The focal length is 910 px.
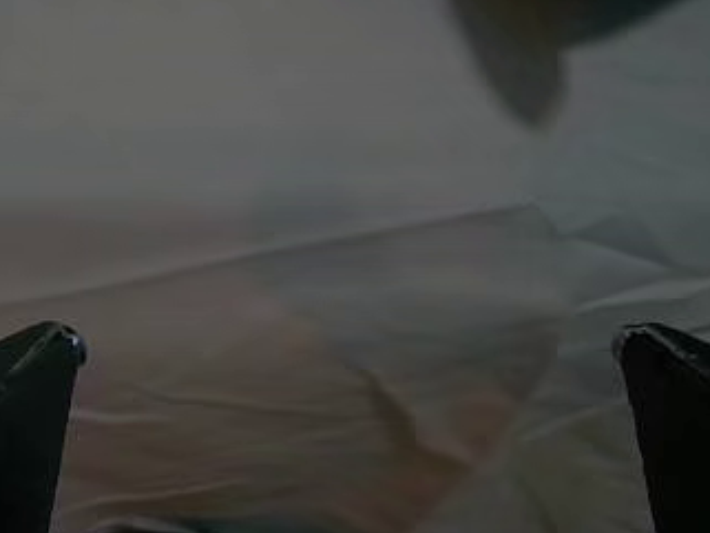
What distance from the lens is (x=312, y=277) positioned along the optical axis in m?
0.208

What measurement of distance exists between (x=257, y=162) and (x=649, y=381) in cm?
11.7

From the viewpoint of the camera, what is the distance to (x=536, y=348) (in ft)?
0.777

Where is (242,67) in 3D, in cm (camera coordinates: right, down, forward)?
(-2.7, -4.7, 21.1)

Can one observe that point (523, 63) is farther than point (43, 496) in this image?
Yes

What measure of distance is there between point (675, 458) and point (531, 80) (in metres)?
0.159

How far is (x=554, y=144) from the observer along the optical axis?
0.234 m

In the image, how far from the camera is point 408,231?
21.5 centimetres

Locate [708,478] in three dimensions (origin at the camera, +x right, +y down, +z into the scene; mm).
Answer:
(34, 21, 91)

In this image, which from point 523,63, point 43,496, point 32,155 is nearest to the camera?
point 43,496

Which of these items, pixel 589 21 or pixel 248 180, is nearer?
pixel 248 180

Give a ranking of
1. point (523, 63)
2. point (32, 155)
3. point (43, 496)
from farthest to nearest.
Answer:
point (523, 63)
point (32, 155)
point (43, 496)

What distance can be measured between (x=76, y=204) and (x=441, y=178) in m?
0.087

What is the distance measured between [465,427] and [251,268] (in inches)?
3.37

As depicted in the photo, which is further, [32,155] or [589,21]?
[589,21]

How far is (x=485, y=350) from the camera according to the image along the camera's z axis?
23.3 cm

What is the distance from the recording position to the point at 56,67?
194 mm

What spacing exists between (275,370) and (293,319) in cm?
1.4

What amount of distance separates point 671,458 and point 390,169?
128mm

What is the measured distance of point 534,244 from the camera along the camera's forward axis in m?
0.227

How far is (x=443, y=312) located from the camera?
22.2cm

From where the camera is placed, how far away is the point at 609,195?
23.6cm

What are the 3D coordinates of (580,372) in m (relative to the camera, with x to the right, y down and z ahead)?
(0.059, 0.028, 0.245)
